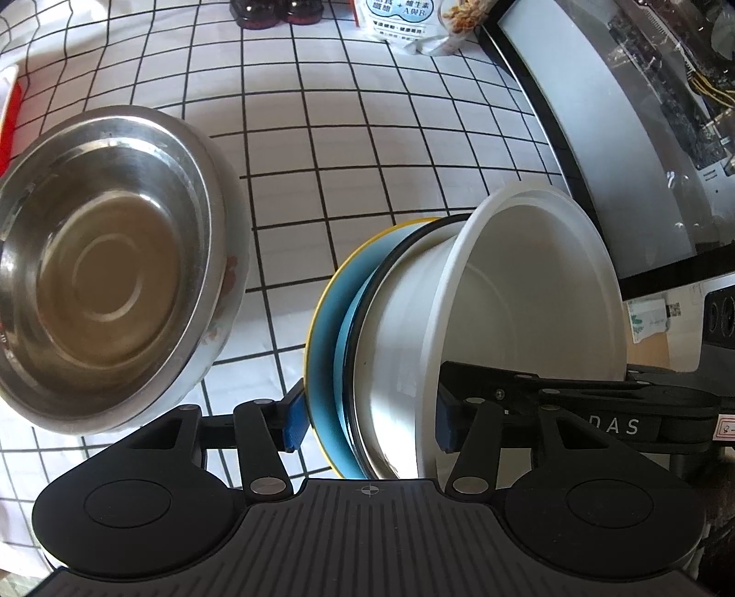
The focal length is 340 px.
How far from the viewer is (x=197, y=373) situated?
0.460 feet

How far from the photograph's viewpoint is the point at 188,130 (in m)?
0.144

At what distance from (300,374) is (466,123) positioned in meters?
0.259

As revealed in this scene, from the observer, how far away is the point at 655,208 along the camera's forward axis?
199 mm

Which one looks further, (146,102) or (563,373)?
(146,102)

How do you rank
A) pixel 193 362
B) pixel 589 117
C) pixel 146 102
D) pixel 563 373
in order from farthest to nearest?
pixel 589 117 > pixel 146 102 > pixel 563 373 > pixel 193 362

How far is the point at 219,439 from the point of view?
0.266 feet

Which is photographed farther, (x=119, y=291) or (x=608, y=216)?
(x=608, y=216)

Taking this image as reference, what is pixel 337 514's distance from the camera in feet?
0.171

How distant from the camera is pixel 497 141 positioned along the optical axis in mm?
287

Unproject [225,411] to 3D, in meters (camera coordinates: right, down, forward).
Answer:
(-0.080, 0.062, 0.178)

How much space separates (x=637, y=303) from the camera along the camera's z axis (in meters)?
0.302

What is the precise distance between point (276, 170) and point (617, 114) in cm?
29.1

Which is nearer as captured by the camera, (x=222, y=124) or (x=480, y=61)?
(x=222, y=124)

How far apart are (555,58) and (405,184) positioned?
0.230 meters

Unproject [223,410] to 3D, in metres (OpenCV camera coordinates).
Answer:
(-0.081, 0.062, 0.178)

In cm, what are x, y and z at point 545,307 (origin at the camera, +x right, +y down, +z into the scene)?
(9.1, 0.3, 16.0)

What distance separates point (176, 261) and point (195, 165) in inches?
2.42

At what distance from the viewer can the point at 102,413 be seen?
11.0 centimetres

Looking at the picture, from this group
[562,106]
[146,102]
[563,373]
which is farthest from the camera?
[562,106]

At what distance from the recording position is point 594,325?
14.5cm

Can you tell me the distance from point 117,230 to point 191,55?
17.5 centimetres

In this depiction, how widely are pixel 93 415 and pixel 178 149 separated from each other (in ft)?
0.439
